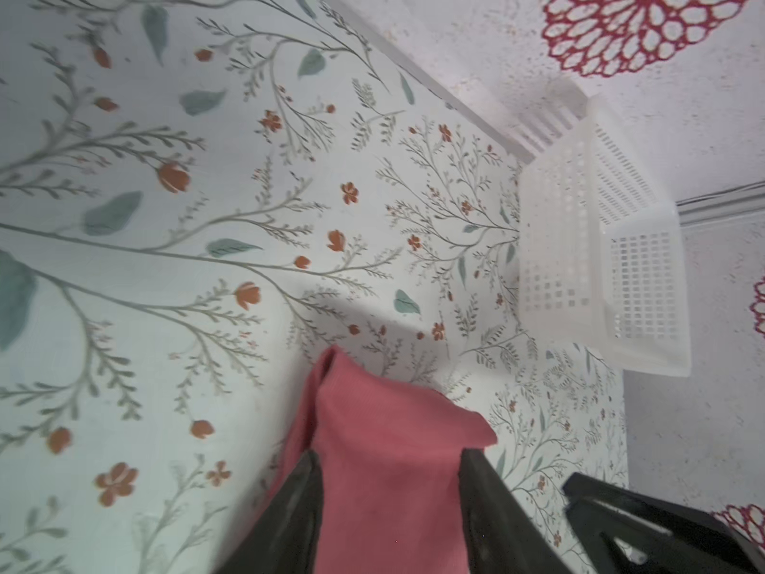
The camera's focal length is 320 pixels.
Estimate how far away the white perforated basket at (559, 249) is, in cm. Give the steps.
Real size ~ 25.7 cm
Edges: (602, 103), (605, 358)
Size in pixels = sqrt((605 - 602)**2 + (358 - 103)**2) = 255 px
Depth = focal length * real size / size in pixels = 320 * 25.7 / 255 = 32.3 cm
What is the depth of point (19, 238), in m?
0.145
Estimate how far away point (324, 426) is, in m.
0.206
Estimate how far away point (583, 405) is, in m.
0.477
